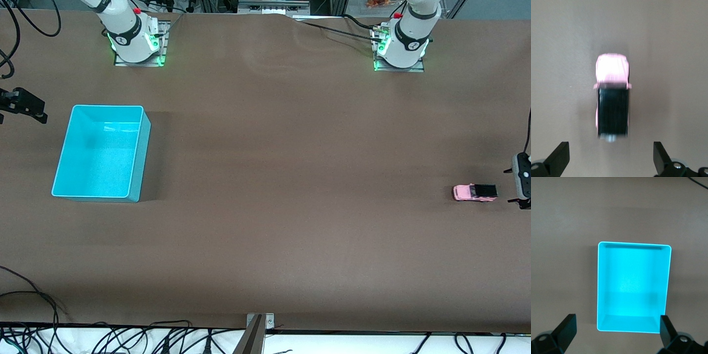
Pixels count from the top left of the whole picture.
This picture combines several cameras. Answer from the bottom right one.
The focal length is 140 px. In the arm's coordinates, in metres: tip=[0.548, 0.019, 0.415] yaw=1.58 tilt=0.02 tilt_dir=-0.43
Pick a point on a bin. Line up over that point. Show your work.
Bin: pixel (634, 286)
Where the gripper would land: (625, 268)
Gap right in the picture ~ 0.029 m
Gap up in the picture ~ -0.071 m
Picture right, in the arm's axes = (cos(yaw), sin(yaw)) = (cos(1.58), sin(1.58)) = (-0.009, 1.000)
Picture up, in the arm's axes = (-sin(yaw), cos(yaw)) = (-1.000, -0.009)
Move = gap right * picture right + gap up * picture up = 0.029 * (-0.009, 1.000) + (-0.071) * (-1.000, -0.009) = (0.071, 0.030) m
Goal = tip + move = (0.548, 0.019) + (0.071, 0.030) = (0.619, 0.049) m
Length of the move = sqrt(0.071**2 + 0.030**2) = 0.077 m
Lined up before moving (within 0.02 m)? 0.077 >= 0.02, so no
